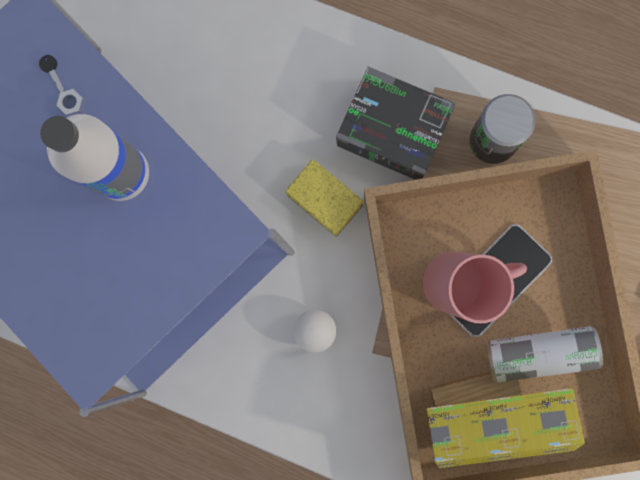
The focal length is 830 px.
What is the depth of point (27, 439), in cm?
201.0
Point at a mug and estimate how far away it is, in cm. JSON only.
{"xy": [471, 285], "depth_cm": 110.0}
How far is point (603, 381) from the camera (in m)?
1.095
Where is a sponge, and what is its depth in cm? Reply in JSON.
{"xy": [324, 197], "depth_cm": 110.4}
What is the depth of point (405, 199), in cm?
113.2
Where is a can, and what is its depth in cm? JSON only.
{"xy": [545, 354], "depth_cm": 101.2}
